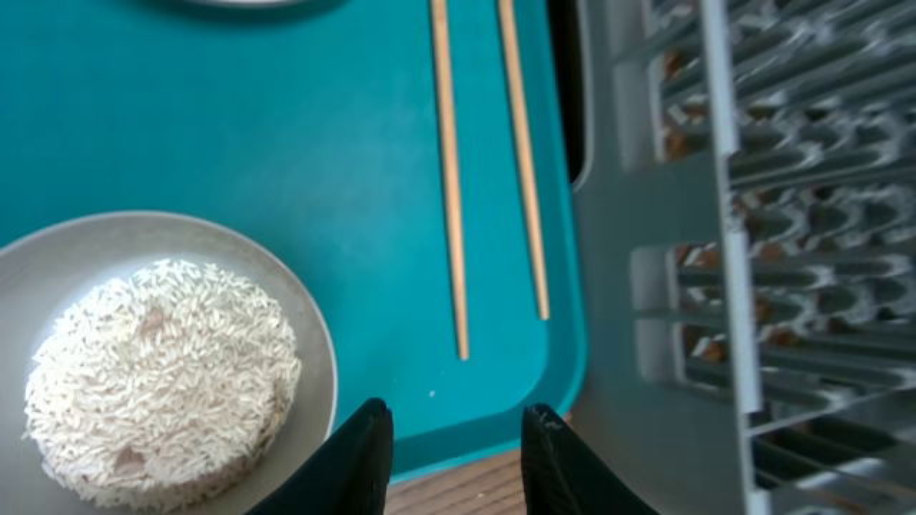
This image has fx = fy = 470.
### If the robot shifts sideways to the camera's right, does it go away from or toward the teal tray @ (244, 119)?
Away from

### Laying a cloth over one half of the frame, right or left, which half leaves the part of the teal tray @ (244, 119) covered?
Left

